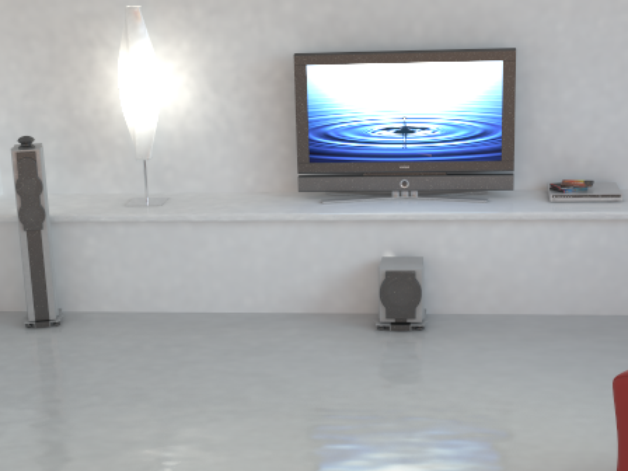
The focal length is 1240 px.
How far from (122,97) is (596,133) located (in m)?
3.00

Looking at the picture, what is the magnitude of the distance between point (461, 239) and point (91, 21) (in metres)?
2.78

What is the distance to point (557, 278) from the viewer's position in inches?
298

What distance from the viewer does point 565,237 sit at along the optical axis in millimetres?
7499

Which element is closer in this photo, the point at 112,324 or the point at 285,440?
the point at 285,440

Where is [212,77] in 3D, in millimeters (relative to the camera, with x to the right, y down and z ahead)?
(-661, -1020, 8112)

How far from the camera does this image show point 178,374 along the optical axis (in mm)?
6769

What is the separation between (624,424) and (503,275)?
9.40ft

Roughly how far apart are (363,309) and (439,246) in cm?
62

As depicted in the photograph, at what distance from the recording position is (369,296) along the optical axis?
304 inches

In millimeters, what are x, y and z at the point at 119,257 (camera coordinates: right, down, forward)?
(-1231, 138, 7848)

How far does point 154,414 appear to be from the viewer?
6.22m

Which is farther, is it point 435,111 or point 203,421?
point 435,111

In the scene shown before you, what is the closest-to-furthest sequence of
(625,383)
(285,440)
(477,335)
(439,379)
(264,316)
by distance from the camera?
(625,383) → (285,440) → (439,379) → (477,335) → (264,316)

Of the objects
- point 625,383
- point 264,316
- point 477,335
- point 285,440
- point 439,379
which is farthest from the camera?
point 264,316

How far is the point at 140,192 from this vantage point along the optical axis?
836 centimetres

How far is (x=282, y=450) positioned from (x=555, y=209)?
8.63 ft

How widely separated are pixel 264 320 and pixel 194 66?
68.5 inches

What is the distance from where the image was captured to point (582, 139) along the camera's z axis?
7.94 meters

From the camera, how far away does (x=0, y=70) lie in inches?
325

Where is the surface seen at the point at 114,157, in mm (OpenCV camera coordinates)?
(-1337, -518, 8315)

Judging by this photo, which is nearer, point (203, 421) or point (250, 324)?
point (203, 421)

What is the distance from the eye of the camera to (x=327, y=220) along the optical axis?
7593mm
